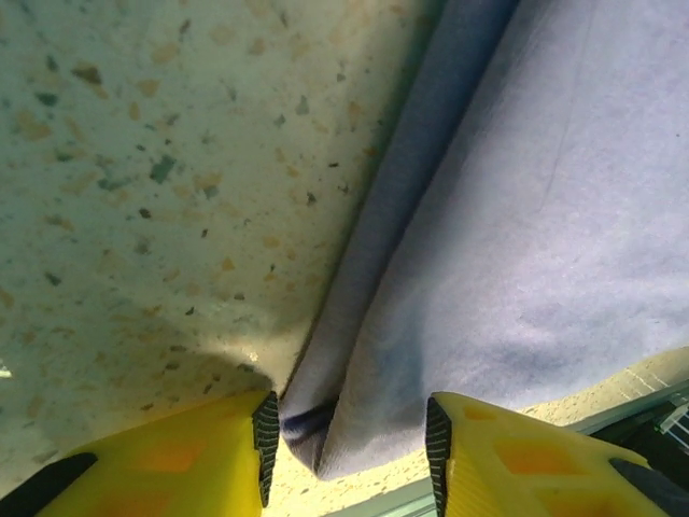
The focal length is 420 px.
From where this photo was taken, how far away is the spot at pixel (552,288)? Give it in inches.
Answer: It's roughly 5 inches from the lens.
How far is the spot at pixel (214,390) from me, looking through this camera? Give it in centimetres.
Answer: 8 centimetres from the camera.
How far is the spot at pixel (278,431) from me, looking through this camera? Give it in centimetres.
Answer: That's 9 centimetres.
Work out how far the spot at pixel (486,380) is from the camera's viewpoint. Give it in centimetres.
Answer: It's roughly 13 centimetres from the lens.
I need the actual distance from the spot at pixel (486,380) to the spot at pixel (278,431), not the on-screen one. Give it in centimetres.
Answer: The distance is about 7 centimetres.
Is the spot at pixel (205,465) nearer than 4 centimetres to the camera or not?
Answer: No.
